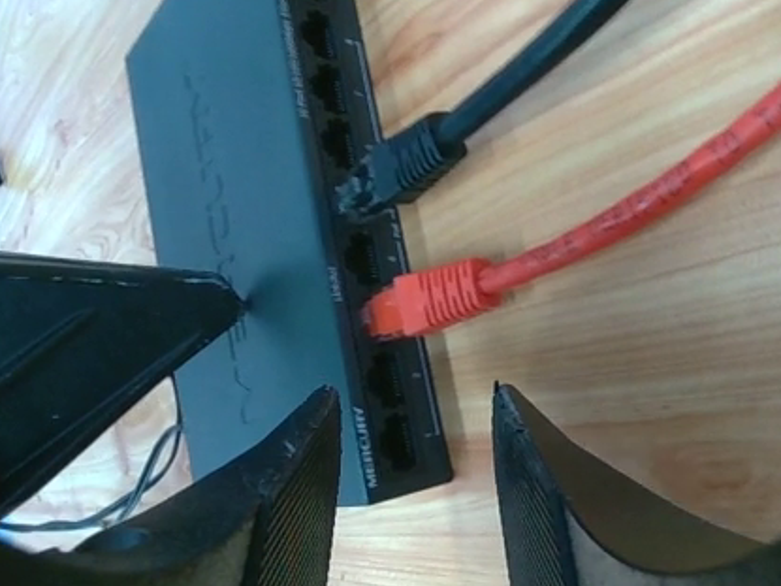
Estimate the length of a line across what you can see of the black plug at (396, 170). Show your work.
Actual size ≈ 1.5 cm
Endpoints: (377, 143), (415, 197)
Size in the image = √((415 − 377)² + (197 − 143)²) = 66 px
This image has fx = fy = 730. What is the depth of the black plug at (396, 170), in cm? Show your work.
Depth = focal length × actual size / size in the image = 730 × 1.5 / 66 = 16.6 cm
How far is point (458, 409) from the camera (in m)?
0.171
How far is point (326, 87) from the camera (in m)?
0.182
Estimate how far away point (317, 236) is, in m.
0.166
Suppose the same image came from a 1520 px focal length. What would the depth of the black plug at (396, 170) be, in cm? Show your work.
Depth = focal length × actual size / size in the image = 1520 × 1.5 / 66 = 34.5 cm
